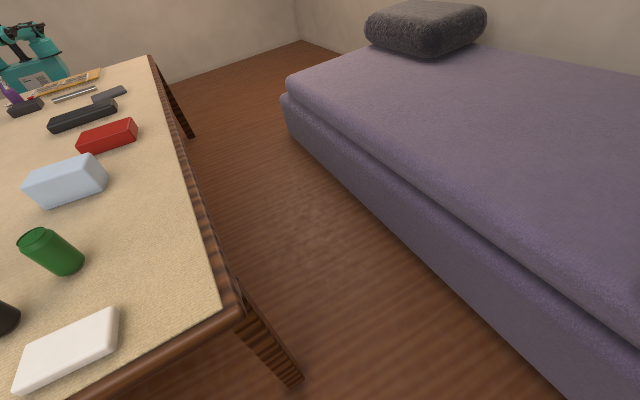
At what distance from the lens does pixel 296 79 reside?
6.372 ft

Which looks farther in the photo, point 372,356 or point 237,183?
point 237,183

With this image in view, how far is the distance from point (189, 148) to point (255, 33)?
2.535 m

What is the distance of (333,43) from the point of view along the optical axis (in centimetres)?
370.8

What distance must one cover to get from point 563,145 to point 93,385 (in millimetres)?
1492

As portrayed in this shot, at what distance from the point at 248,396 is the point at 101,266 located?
29.55 inches

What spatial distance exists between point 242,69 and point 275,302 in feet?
11.602

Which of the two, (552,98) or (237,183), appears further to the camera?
(237,183)

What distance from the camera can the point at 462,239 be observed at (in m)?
1.005

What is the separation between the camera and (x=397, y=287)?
127.7cm

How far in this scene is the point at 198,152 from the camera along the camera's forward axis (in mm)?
2452

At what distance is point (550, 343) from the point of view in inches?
33.09

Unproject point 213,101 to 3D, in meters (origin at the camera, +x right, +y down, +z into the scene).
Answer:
(-1.222, -1.131, 3.230)

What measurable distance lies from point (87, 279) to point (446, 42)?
199.4cm

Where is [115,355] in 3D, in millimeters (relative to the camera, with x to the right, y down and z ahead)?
(-371, 282, 510)

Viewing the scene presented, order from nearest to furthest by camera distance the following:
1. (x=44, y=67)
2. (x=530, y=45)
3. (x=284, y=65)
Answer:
(x=530, y=45), (x=44, y=67), (x=284, y=65)

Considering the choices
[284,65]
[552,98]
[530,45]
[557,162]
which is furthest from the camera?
[284,65]

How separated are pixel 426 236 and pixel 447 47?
124.9 centimetres

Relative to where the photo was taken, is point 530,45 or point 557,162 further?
point 530,45

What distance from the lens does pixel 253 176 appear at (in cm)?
206.6

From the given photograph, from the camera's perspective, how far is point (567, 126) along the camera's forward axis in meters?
1.106

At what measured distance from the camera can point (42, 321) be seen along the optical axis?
0.589 m

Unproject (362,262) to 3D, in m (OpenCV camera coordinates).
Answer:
(0.211, 0.311, 1.400)
